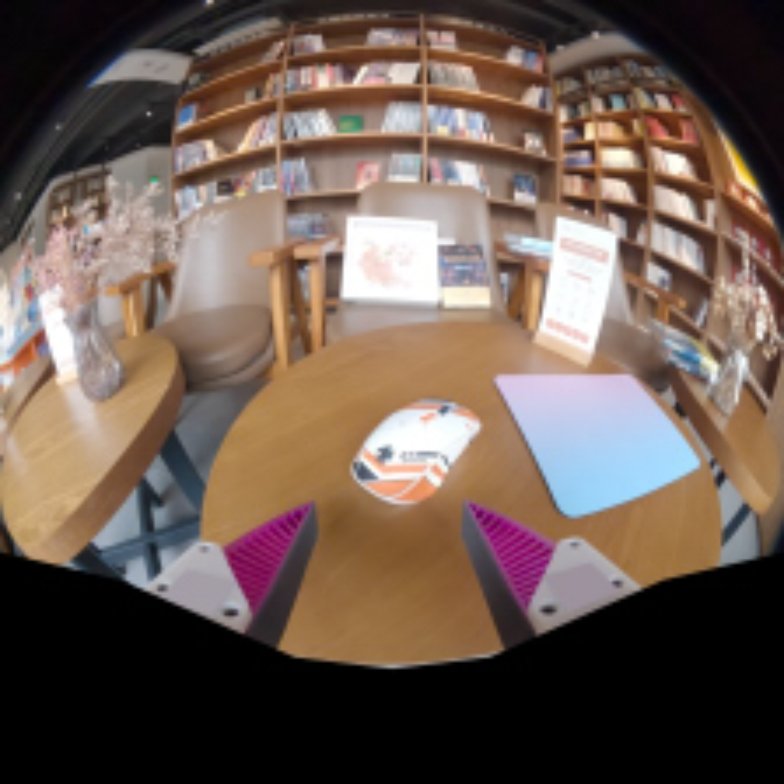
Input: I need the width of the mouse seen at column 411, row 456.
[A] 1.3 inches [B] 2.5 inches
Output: [B]
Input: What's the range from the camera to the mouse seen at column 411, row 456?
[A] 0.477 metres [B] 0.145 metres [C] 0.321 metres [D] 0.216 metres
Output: [D]
